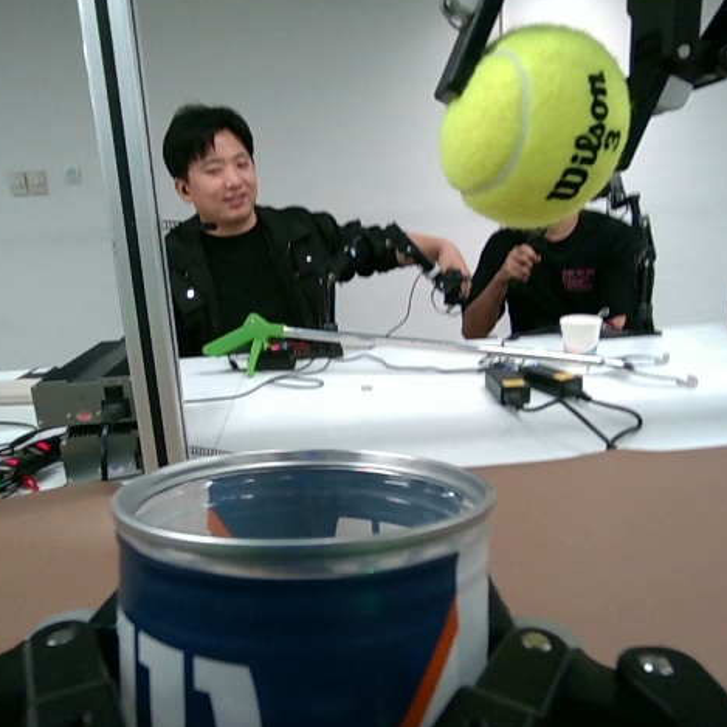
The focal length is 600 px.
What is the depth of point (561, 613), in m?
0.419
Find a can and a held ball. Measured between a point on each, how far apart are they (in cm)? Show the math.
Can: at (304, 597), depth: about 8.7 cm
Held ball: at (535, 121), depth: about 27.8 cm
Offset in the image plane: about 17.4 cm
Depth offset = 27.8 - 8.7 = 19.1 cm
Distance = sqrt(offset in the image plane^2 + depth offset^2) = sqrt(17.4^2 + 19.1^2) = 25.8 cm
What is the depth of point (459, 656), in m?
0.100
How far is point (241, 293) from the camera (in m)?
1.465
